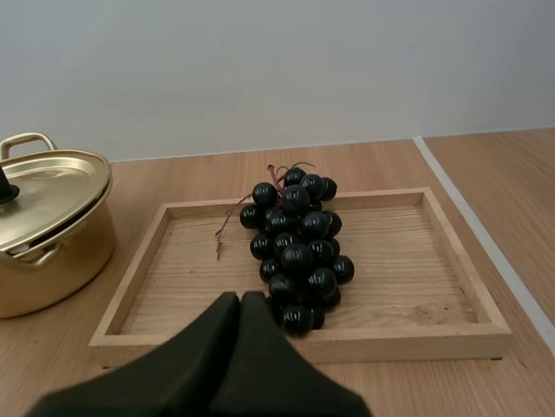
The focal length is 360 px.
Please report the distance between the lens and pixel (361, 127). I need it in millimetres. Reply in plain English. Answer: From where the picture was taken, pixel (361, 127) is about 464 mm away.
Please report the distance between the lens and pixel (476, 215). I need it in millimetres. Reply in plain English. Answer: From where the picture was taken, pixel (476, 215) is about 332 mm away.
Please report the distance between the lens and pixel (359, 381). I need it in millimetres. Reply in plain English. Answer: From where the picture was taken, pixel (359, 381) is about 217 mm away.
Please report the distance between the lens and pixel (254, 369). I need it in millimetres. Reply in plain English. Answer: From where the picture was taken, pixel (254, 369) is about 66 mm away.
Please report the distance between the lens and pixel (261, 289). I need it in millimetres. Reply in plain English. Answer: From where the picture was taken, pixel (261, 289) is about 275 mm away.
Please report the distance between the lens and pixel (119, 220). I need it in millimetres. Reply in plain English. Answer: From where the picture was taken, pixel (119, 220) is about 387 mm away.
